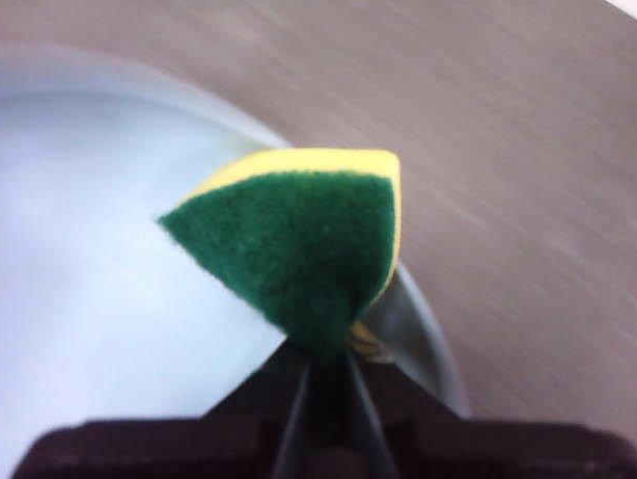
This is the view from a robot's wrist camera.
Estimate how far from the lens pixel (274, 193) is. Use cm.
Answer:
10.1cm
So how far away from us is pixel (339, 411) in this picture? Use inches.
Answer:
4.4in
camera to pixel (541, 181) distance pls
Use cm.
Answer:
40.5cm
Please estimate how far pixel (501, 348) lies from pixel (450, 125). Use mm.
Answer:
200mm
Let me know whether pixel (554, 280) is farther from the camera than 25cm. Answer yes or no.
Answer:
Yes
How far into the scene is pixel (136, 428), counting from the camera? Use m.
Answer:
0.058m
